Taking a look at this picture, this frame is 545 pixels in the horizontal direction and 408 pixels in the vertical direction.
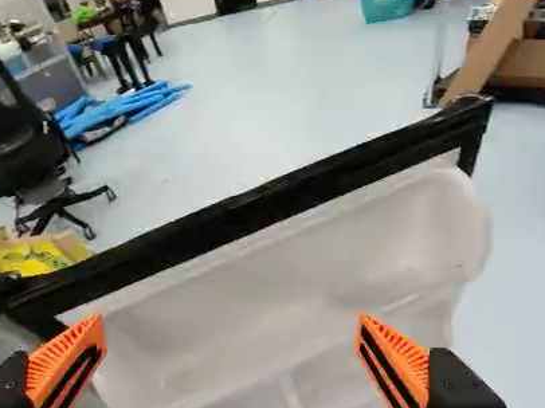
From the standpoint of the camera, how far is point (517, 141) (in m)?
1.703

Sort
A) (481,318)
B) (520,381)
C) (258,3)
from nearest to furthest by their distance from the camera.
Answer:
1. (520,381)
2. (481,318)
3. (258,3)

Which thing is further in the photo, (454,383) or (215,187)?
(215,187)

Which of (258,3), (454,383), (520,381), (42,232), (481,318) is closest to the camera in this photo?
(454,383)

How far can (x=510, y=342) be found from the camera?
938 mm

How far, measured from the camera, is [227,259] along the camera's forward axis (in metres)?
0.265

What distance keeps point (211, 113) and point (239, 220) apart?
9.023ft

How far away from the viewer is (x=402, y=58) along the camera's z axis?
9.538ft

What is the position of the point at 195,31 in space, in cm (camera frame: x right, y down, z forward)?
(-148.8, -321.3, 641.6)

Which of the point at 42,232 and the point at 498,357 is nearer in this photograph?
the point at 498,357

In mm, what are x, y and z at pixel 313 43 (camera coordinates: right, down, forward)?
(414, -1710, 3858)

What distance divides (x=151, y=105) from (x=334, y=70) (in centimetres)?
175.1

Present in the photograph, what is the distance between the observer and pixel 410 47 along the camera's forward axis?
10.078 feet

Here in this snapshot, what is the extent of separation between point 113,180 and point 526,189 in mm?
2272

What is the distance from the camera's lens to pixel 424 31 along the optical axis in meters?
3.342

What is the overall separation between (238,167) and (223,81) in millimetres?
1886

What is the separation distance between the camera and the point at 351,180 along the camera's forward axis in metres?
0.274

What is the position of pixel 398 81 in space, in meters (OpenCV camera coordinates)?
(0.864, -0.843, 2.547)

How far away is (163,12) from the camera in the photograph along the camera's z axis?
684.0cm

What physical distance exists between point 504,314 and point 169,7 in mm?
7573

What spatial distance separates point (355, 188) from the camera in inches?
10.98

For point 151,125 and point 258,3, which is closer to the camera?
point 151,125

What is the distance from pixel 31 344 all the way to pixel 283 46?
4.280 metres
